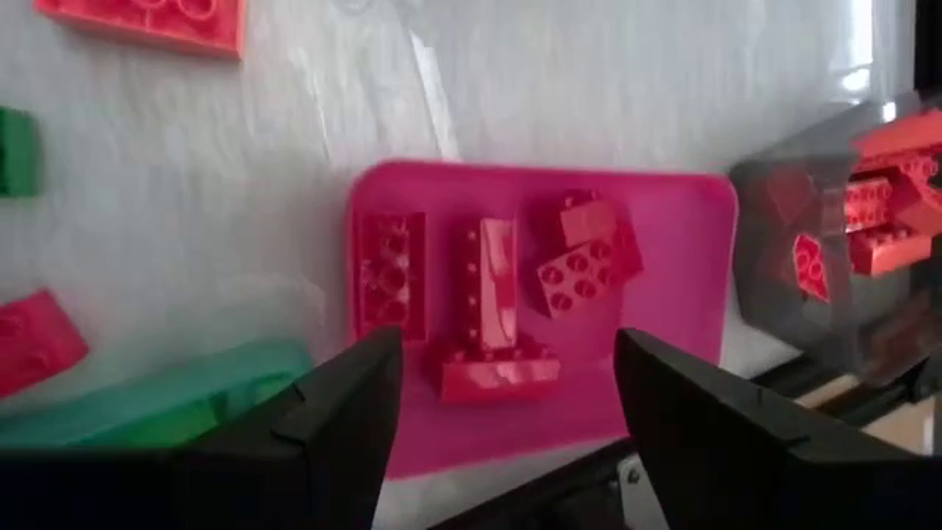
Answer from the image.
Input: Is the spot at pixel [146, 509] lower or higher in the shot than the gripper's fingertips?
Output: lower
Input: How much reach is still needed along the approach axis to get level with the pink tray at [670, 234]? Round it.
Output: 17 cm
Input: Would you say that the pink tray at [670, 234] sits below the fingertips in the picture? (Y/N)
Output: N
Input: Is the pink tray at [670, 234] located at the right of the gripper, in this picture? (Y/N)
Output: Y
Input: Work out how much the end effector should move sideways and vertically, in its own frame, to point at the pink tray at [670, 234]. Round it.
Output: right 11 cm; down 3 cm
